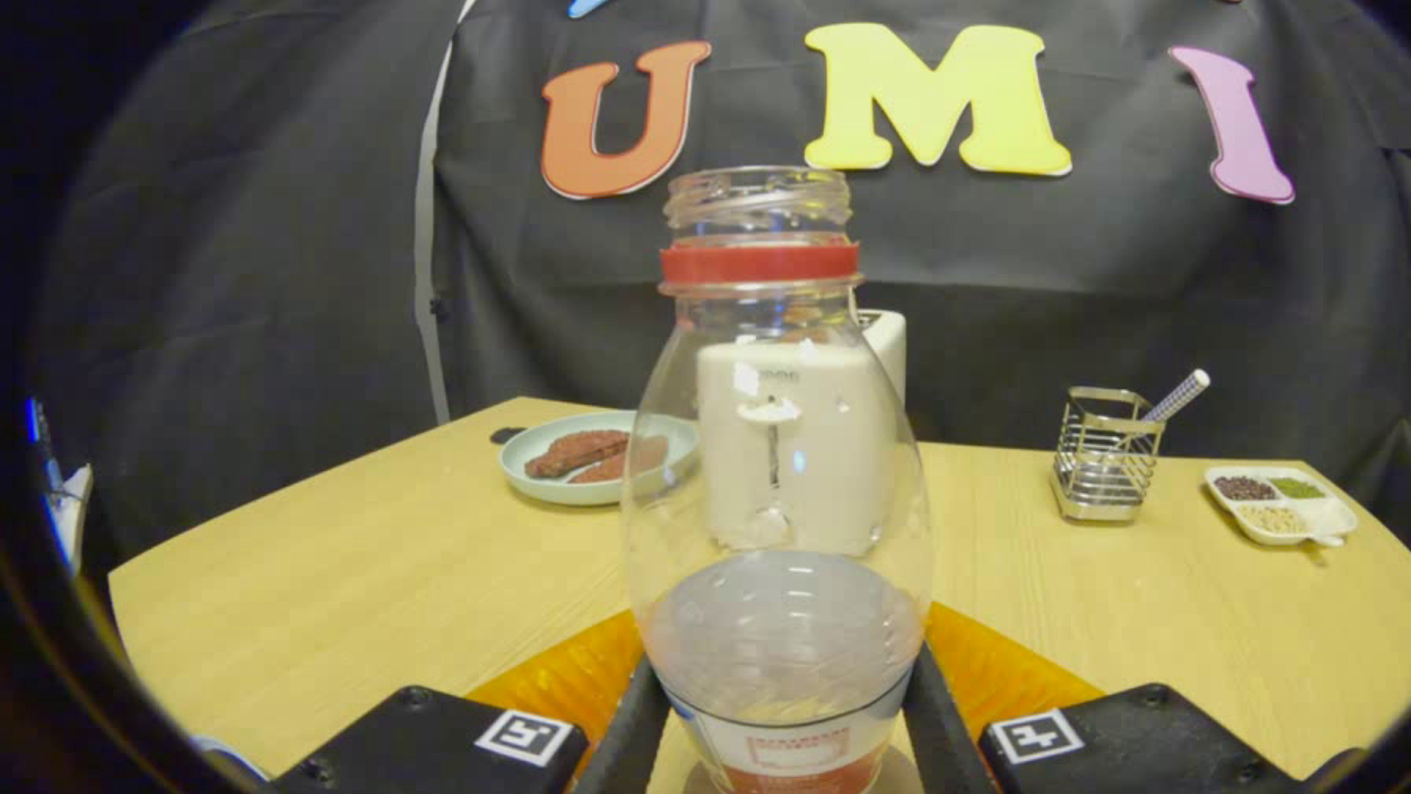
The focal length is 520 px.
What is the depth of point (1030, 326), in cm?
54.7
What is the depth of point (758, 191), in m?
0.081
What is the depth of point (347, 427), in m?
0.728
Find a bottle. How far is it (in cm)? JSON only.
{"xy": [778, 558], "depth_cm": 8.4}
